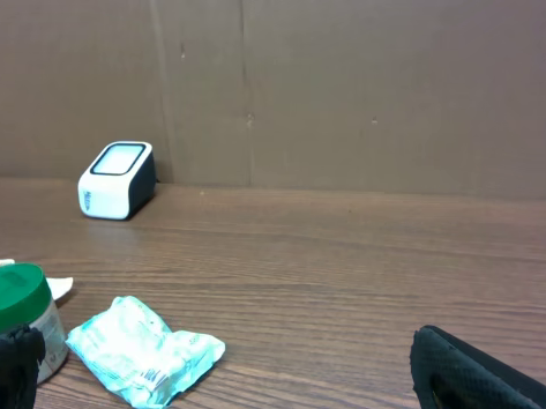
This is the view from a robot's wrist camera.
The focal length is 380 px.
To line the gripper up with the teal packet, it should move 6.8 centimeters to the left and 16.2 centimeters down.
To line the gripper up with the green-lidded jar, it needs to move 17.3 centimeters to the left.
